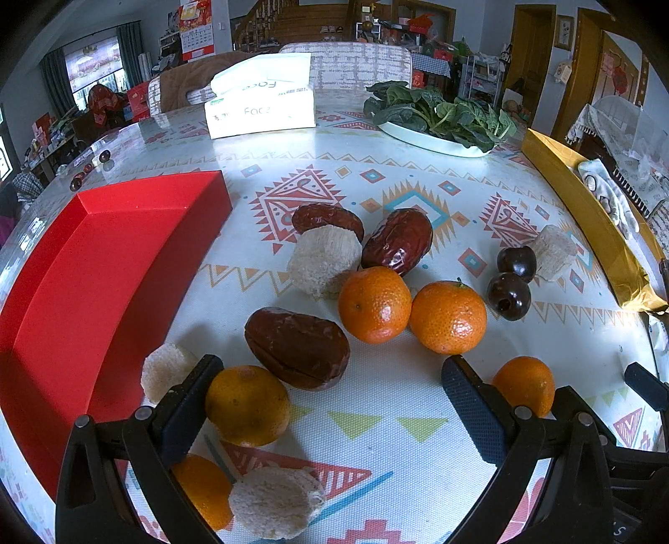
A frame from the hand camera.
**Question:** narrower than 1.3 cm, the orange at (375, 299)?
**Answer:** No.

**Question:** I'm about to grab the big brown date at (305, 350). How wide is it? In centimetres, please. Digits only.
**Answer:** 2.8

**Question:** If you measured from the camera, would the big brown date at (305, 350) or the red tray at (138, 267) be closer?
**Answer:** big brown date

